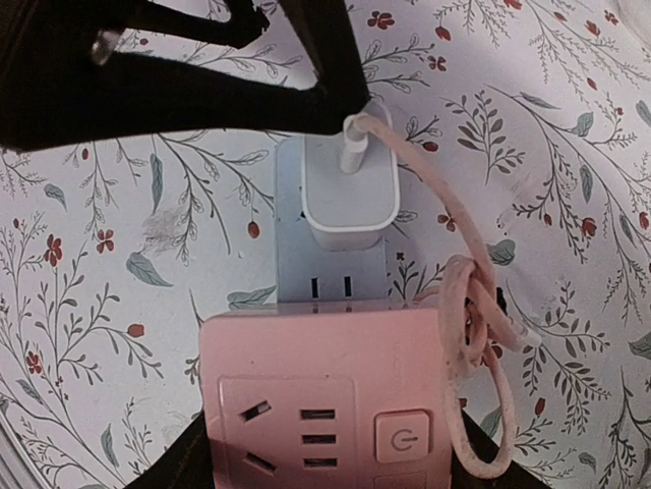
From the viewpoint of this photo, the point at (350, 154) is 9.1 cm away.
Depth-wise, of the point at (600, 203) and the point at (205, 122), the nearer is the point at (205, 122).
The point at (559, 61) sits 17.5 cm from the camera.
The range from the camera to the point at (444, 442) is 6.8 cm.
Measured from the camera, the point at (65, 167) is 18.0 cm away.
